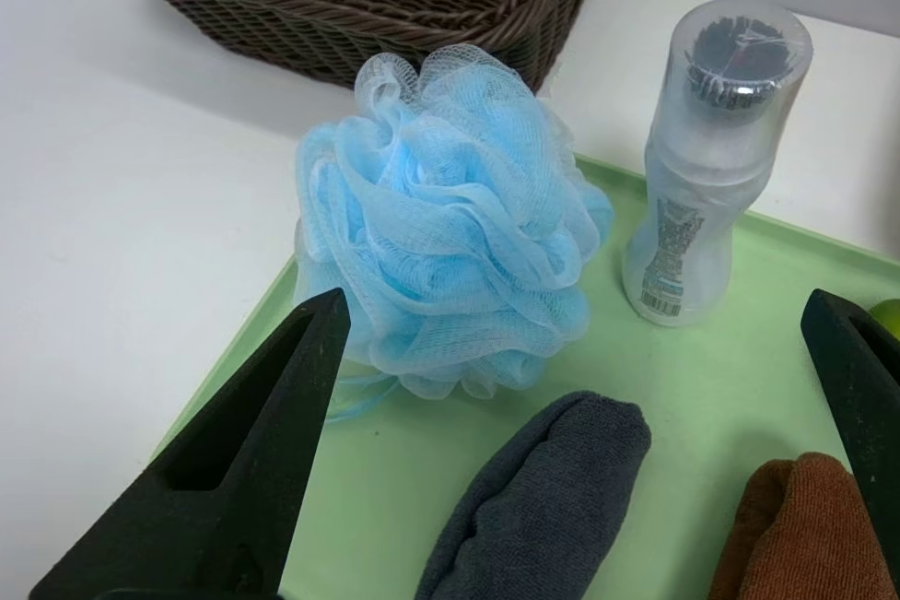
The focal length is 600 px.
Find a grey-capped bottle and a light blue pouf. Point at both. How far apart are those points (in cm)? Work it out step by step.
Grey-capped bottle: at (710, 166), depth ≈ 18.2 cm
Light blue pouf: at (453, 230), depth ≈ 20.7 cm
Difference across the image ≈ 8.2 cm
Depth difference = 20.7 - 18.2 = 2.5 cm
Total distance = sqrt(difference across the image^2 + depth difference^2) = sqrt(8.2^2 + 2.5^2) = 8.6 cm
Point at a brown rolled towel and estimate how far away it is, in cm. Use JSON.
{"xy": [801, 563], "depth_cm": 20.2}
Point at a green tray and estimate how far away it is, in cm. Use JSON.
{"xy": [738, 386], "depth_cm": 28.8}
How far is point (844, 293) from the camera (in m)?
0.296
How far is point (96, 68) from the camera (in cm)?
41.9
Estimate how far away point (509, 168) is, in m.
0.216
